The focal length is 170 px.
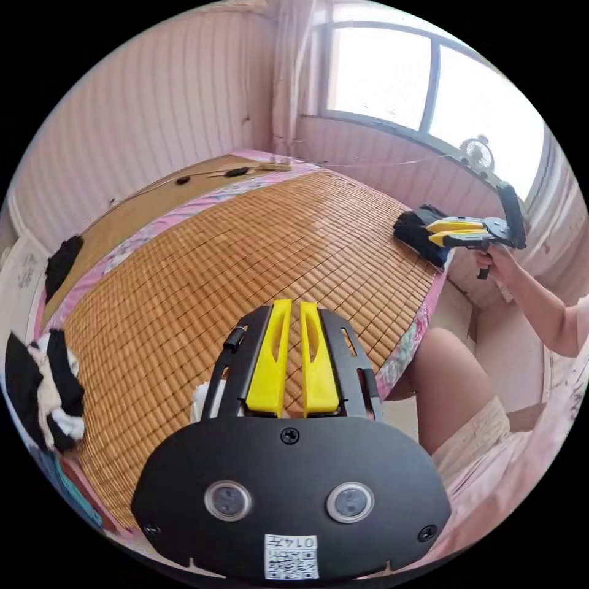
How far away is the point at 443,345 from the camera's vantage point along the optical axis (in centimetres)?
32.3

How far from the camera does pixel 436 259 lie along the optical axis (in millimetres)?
571
